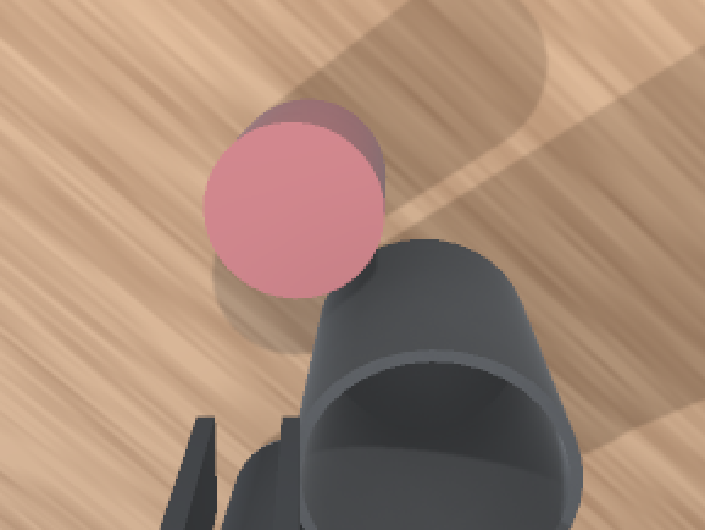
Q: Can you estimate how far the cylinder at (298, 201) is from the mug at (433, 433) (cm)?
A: Roughly 10.3 centimeters.
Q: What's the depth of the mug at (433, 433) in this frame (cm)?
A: Estimated at 28.3 centimeters.
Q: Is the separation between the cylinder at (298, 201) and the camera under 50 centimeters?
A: yes
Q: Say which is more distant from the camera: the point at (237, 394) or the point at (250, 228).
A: I'd go with the point at (237, 394).
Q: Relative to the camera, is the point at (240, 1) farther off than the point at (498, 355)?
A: yes
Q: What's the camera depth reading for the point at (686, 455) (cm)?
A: 29.0 centimeters.
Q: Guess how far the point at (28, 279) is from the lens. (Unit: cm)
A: It's 28.0 centimeters away.
